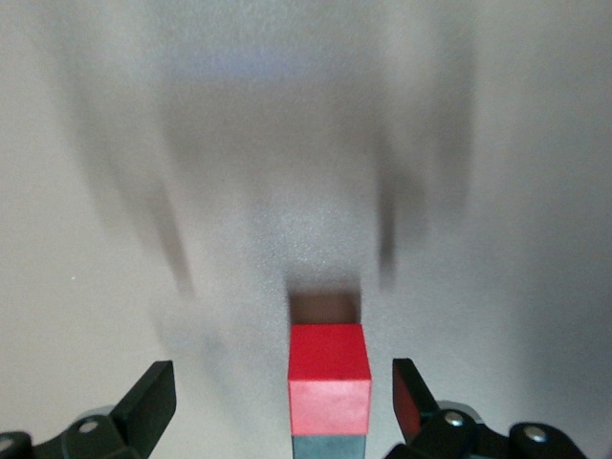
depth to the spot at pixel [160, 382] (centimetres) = 13.4
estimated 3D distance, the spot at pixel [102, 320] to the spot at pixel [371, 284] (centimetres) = 13.2
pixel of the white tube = no white tube in view
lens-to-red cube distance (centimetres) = 15.0
